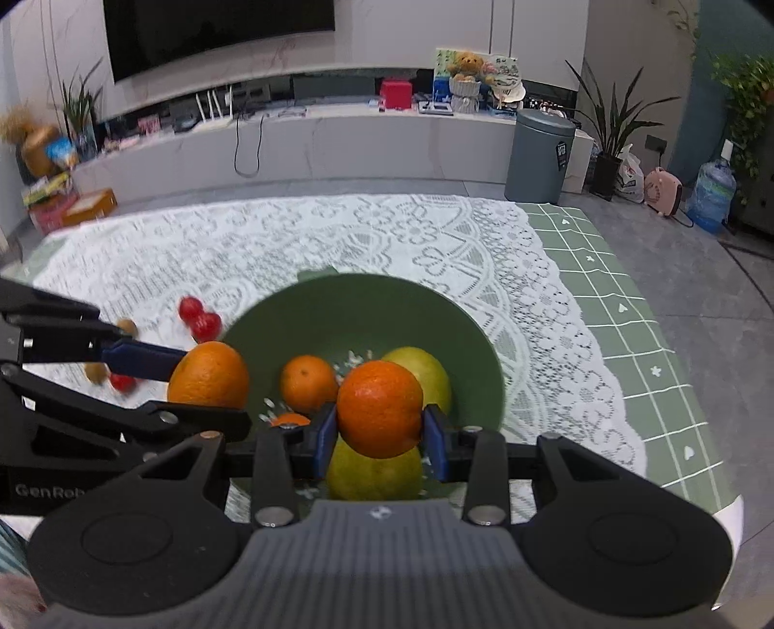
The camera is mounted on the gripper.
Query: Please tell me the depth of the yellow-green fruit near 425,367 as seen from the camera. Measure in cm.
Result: 24.9
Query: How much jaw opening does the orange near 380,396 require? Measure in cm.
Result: 3.2
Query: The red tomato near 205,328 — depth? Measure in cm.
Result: 33.7
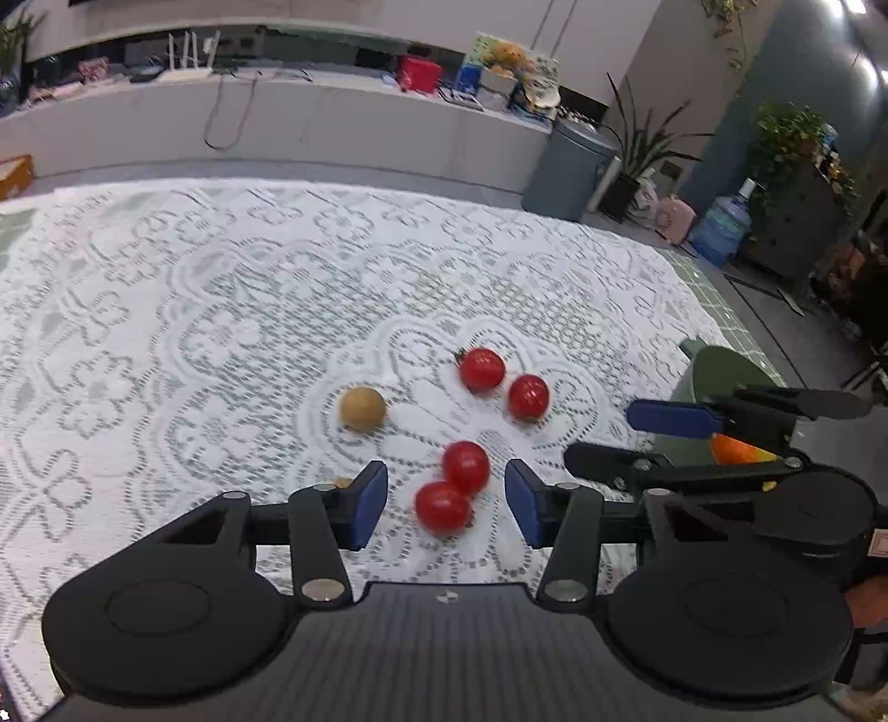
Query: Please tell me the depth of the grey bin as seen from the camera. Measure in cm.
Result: 129.9
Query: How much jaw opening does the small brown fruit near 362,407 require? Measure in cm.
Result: 2.8
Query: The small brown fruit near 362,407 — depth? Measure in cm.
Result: 23.9
